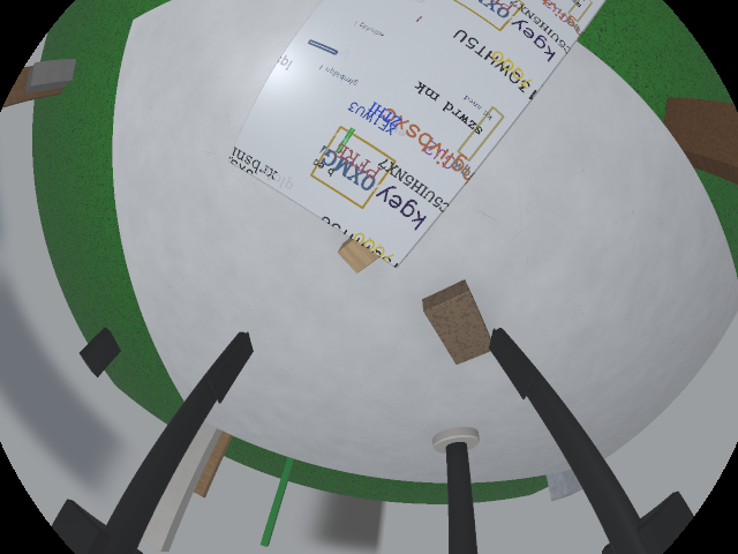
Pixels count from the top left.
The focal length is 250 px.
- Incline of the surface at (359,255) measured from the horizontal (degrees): 0
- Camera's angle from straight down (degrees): 30
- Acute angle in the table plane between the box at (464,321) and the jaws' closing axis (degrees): 58
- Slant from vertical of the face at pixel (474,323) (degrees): 89
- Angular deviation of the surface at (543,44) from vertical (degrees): 90
